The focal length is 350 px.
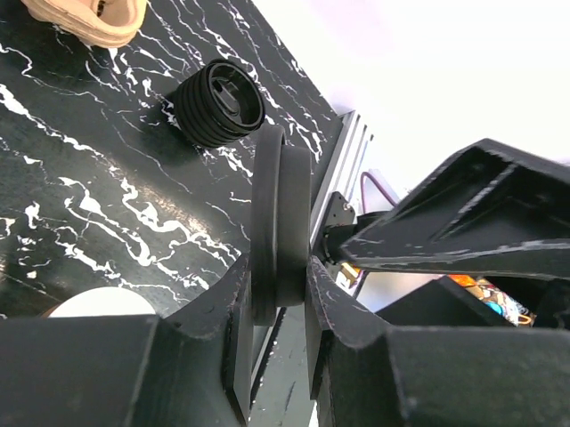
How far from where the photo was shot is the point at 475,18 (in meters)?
0.53

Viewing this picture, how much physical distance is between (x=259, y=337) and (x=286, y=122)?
34.2 centimetres

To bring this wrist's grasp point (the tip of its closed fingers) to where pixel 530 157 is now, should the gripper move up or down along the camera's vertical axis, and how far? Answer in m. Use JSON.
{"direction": "up", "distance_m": 0.044}

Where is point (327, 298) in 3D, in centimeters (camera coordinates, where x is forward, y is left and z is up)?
(9.2, -1.1, -2.2)

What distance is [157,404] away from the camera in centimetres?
3.8

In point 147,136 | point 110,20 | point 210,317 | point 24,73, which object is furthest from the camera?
point 147,136

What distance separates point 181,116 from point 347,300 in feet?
1.20

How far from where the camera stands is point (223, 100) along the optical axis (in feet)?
1.31

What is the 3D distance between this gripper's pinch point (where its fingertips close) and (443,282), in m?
0.12

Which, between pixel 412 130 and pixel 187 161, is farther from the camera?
pixel 412 130

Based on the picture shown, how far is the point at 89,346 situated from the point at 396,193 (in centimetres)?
86.3

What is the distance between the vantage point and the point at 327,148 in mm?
654

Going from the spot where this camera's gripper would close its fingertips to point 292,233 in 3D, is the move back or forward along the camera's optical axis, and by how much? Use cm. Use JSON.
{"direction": "back", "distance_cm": 2.4}

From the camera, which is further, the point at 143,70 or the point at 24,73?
the point at 143,70

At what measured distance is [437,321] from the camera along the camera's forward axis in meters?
0.19

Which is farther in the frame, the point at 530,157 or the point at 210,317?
the point at 530,157

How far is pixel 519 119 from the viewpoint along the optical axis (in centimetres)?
65.1

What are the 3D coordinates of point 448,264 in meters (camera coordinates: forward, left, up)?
(0.134, -0.063, -0.019)

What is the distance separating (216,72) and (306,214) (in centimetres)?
32.3

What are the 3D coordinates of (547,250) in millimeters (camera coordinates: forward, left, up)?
(119, -91, -12)

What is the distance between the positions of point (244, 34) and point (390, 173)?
1.527 ft

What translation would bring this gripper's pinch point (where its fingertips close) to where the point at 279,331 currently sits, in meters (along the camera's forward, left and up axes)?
(0.350, 0.008, -0.146)

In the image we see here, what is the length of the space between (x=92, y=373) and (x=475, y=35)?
2.250 feet

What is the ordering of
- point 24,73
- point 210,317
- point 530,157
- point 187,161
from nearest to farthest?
1. point 210,317
2. point 530,157
3. point 24,73
4. point 187,161

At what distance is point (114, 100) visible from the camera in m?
0.38

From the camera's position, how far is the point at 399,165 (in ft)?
2.77

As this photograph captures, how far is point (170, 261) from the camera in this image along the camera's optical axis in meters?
0.40
